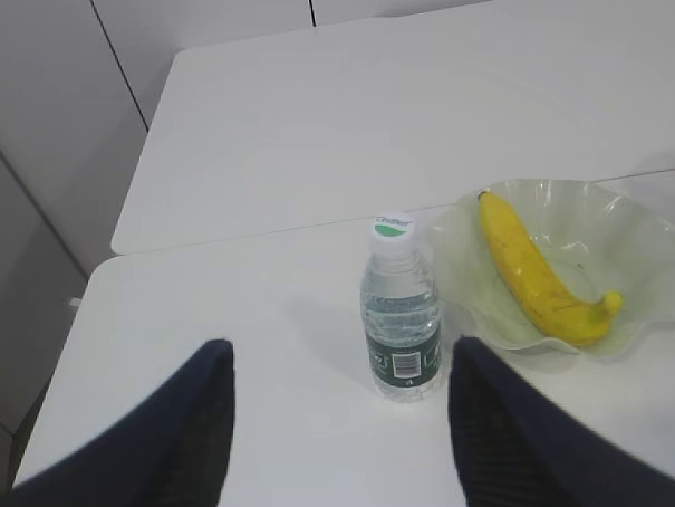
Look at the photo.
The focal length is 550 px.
(1) How far is point (635, 315) from where the picture was taken? Round it.
Solution: Estimated at 46 cm.
(2) I wonder if point (113, 102) is further away from the camera than point (331, 64).
Solution: Yes
(3) Estimate the camera's range to point (57, 51). Round it.
Solution: 105 cm from the camera.
